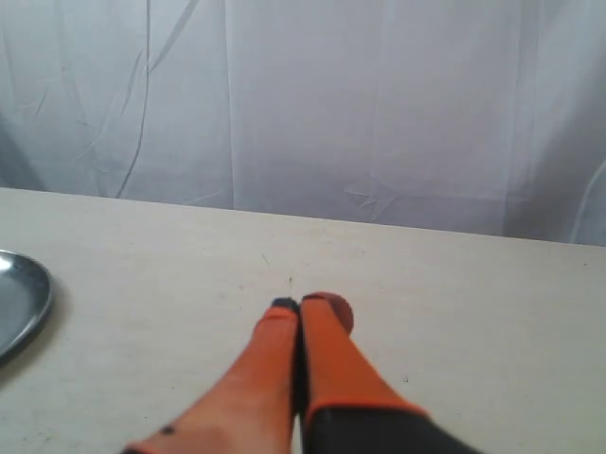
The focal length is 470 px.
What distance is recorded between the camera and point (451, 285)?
21.95 inches

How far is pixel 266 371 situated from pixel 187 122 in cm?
81.0

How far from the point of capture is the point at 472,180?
0.78 m

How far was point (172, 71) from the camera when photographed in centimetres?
81.0

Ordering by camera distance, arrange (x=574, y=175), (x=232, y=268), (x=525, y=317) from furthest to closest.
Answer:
(x=574, y=175)
(x=232, y=268)
(x=525, y=317)

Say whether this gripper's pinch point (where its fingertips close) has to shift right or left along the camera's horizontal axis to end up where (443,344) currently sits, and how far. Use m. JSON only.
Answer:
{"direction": "right", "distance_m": 0.138}

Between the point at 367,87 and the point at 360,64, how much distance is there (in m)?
0.04

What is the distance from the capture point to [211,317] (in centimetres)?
48.0

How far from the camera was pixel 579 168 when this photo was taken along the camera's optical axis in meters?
0.74

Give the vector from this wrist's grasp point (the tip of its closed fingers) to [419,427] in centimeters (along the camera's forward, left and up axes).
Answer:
(-5.4, -1.7, 0.1)

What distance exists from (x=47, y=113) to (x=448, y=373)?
83.4 centimetres

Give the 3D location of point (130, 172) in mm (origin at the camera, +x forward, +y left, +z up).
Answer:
(914, 334, 69)

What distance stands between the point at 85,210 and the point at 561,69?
2.417 ft

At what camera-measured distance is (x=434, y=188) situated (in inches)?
31.18

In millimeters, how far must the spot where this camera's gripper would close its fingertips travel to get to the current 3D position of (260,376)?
41

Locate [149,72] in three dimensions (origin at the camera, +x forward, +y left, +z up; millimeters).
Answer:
(819, 266, 237)

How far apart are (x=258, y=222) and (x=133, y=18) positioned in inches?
16.13

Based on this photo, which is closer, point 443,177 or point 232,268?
point 232,268

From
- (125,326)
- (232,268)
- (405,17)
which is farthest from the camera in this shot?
(405,17)

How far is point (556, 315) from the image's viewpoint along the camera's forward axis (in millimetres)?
510

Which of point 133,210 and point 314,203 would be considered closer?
point 133,210

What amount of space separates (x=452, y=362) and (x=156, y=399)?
261 millimetres

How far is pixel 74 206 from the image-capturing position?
0.73 meters

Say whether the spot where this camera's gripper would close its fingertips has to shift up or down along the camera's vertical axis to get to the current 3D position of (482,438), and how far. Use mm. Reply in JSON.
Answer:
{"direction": "down", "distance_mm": 143}

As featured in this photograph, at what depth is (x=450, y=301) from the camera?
52.6 centimetres

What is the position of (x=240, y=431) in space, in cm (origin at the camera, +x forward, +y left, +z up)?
(6.3, 0.8, -3.0)
